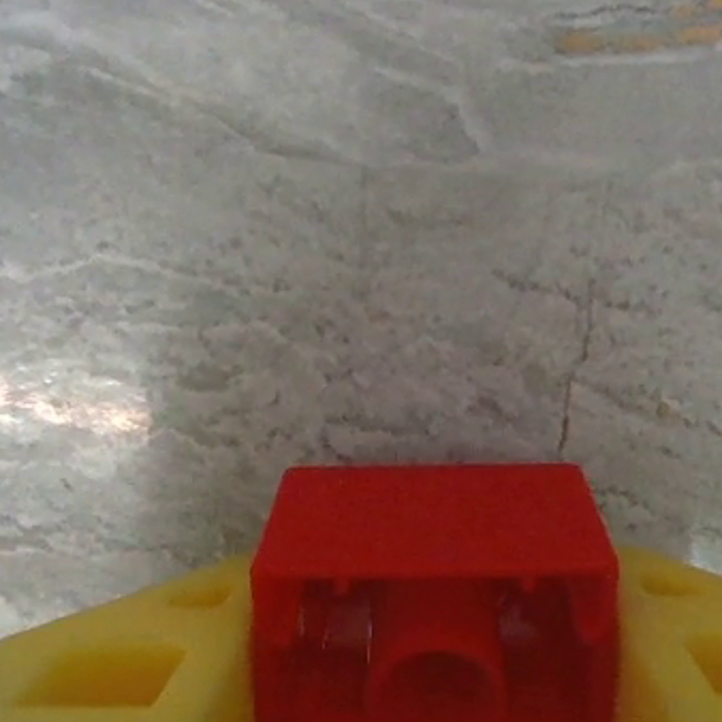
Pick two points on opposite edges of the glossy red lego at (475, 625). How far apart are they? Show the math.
Physical span: about 3.2 cm
Edge pixels: (253, 629), (617, 623)
Apparent span = sqrt((617 - 253)^2 + (629 - 623)^2) = 364 px
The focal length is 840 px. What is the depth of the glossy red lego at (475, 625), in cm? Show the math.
Depth = focal length * physical span / apparent span = 840 * 3.2 / 364 = 7.4 cm
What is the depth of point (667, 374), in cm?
9.4
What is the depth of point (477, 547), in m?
0.076
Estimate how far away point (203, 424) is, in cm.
9.4
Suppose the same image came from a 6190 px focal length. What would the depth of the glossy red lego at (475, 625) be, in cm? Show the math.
Depth = focal length * physical span / apparent span = 6190 * 3.2 / 364 = 54.4 cm
